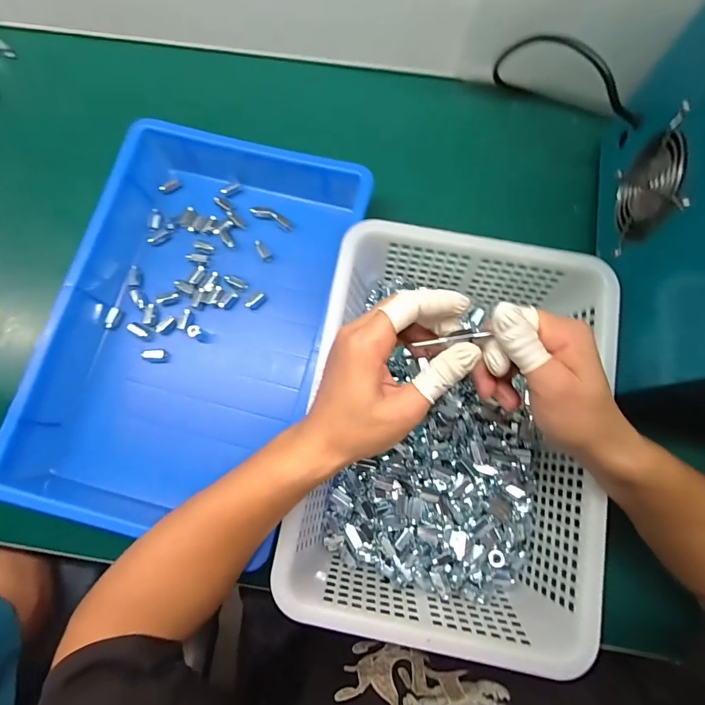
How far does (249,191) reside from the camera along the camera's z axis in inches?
17.78

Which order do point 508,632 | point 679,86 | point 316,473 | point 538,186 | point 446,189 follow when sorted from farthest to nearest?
point 446,189 > point 538,186 > point 679,86 > point 508,632 > point 316,473

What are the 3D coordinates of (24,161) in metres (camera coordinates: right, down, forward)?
(-0.404, -0.235, 0.512)

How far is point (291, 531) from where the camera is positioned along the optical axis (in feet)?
1.03

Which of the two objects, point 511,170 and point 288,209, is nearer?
point 288,209

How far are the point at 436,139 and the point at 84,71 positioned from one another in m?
0.47

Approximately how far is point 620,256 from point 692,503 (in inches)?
8.48

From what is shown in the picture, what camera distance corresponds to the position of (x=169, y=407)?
0.41 metres

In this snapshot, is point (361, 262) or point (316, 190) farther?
point (316, 190)

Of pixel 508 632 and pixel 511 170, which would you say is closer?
pixel 508 632

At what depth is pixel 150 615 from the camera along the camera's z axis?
25.9 centimetres

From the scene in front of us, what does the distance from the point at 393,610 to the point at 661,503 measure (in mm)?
203

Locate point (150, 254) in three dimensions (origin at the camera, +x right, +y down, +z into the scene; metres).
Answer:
(-0.213, -0.103, 0.437)

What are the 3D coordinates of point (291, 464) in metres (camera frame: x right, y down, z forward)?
(-0.039, 0.072, 0.264)

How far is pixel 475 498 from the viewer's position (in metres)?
0.35

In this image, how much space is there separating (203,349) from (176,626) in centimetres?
24.1

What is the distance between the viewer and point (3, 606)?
45.1 centimetres

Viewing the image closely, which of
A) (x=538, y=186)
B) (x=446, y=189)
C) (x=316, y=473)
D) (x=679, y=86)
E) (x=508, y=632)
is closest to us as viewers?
(x=316, y=473)

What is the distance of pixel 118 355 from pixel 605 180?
1.728ft

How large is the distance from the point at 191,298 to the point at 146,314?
0.05 m

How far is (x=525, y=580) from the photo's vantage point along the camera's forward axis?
1.176 ft

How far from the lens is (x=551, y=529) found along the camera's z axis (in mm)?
344

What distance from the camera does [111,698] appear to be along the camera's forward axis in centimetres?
23.4
